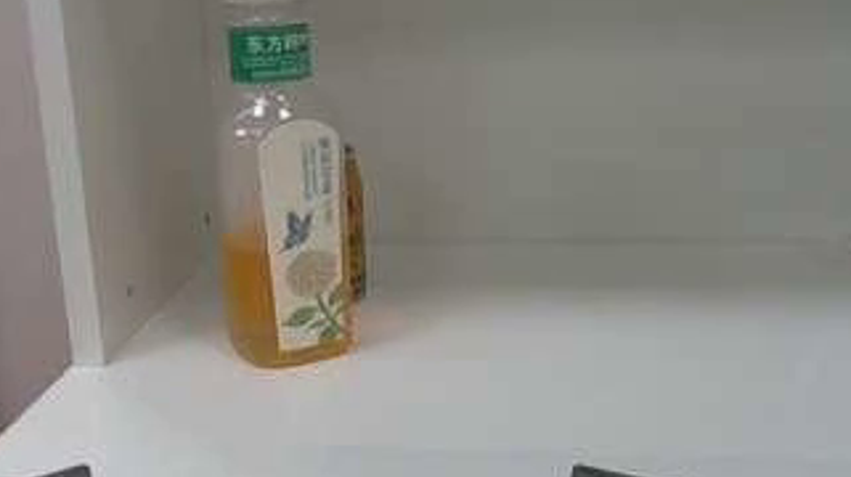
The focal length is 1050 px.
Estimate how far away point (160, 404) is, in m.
0.51
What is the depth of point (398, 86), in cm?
72.2
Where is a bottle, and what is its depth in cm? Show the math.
Pixel: (279, 147)
Edge pixels: (217, 168), (344, 161)
Span in the image = sqrt((344 - 217)^2 + (168 - 161)^2) = 127 px
Actual span: about 6.4 cm
Distance = focal length * actual span / span in the image = 1050 * 6.4 / 127 = 52.9 cm
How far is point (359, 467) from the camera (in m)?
0.42
